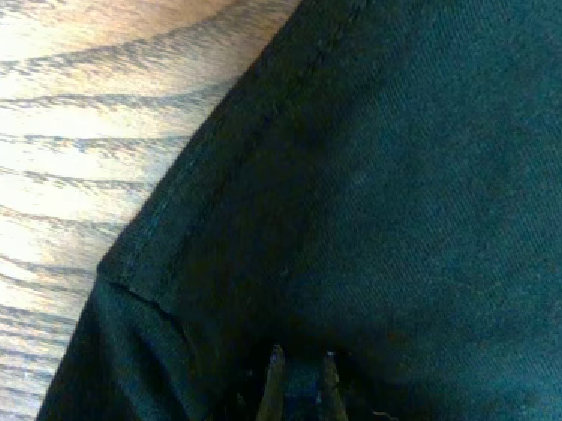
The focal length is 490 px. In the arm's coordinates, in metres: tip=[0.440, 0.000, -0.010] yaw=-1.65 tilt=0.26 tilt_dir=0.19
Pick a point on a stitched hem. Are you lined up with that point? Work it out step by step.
Stitched hem: at (228, 135)
Going straight down, the gripper lands at: (301, 358)
Error right in the image ~ -0.014 m
Error up in the image ~ 0.045 m
Image right, in the arm's axes = (cos(yaw), sin(yaw)) = (cos(-1.65), sin(-1.65)) = (-0.079, -0.997)
Image up, in the arm's axes = (-sin(yaw), cos(yaw)) = (0.997, -0.079)
Move = error right * image right + error up * image up = -0.014 * (-0.079, -0.997) + 0.045 * (0.997, -0.079) = (0.046, 0.010) m
Target = tip + move = (0.440, 0.000) + (0.046, 0.010) = (0.486, 0.010) m
Length of the move = sqrt(0.046**2 + 0.010**2) = 0.047 m
Lined up (within 0.02 m)? 0.047 >= 0.02, so no
